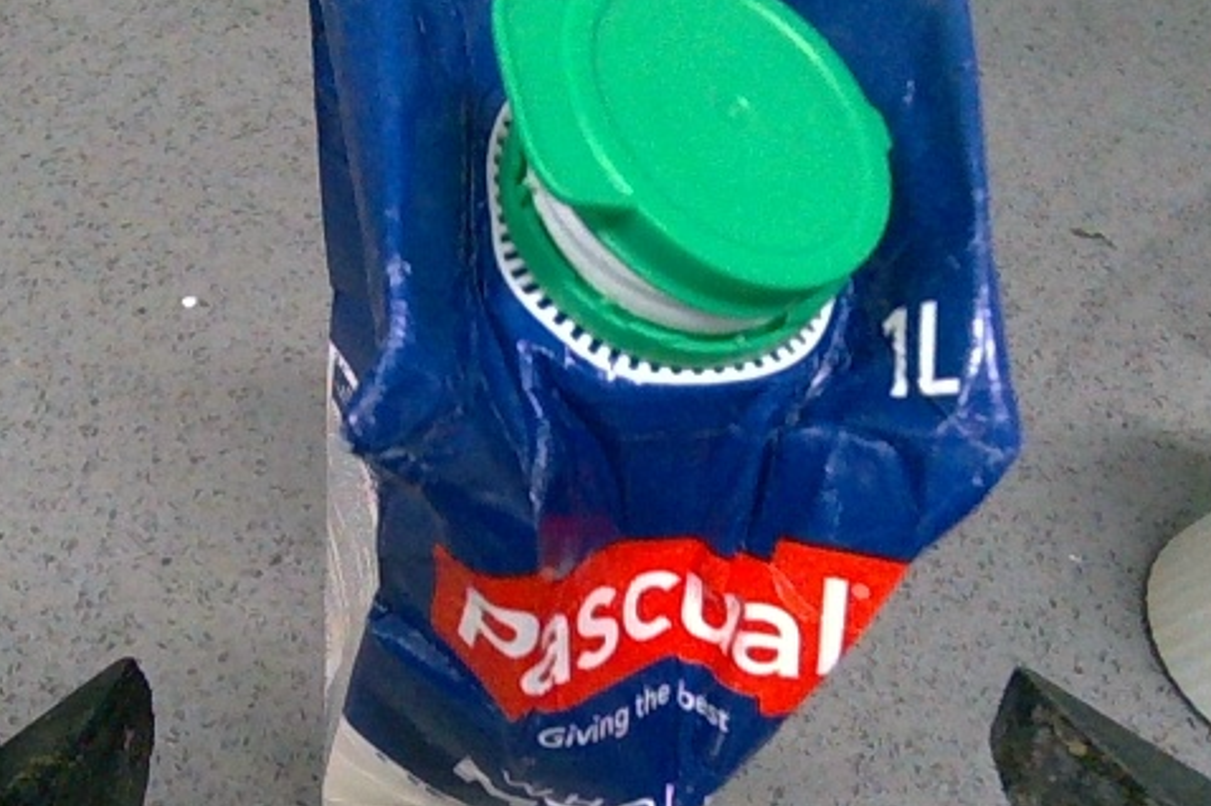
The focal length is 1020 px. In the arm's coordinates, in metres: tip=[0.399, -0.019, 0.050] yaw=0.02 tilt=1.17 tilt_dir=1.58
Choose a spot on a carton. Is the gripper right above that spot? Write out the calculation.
Carton: pixel (677, 454)
Going straight down, the gripper lands at: (575, 701)
Gap right in the picture ≈ 0.006 m
Gap up in the picture ≈ 0.011 m
Picture right, in the arm's axes = (cos(yaw), sin(yaw)) = (cos(0.02), sin(0.02)) = (1.000, 0.020)
Picture up, in the arm's axes = (-sin(yaw), cos(yaw)) = (-0.020, 1.000)
Move = gap right × picture right + gap up × picture up = 0.006 × (1.000, 0.020) + 0.011 × (-0.020, 1.000) = (0.006, 0.011) m
New position = tip + move = (0.399, -0.019) + (0.006, 0.011) = (0.405, -0.008) m
Distance to move = √(0.006² + 0.011²) = 0.013 m
Lined up (within 0.02 m)? 0.013 < 0.02, so yes
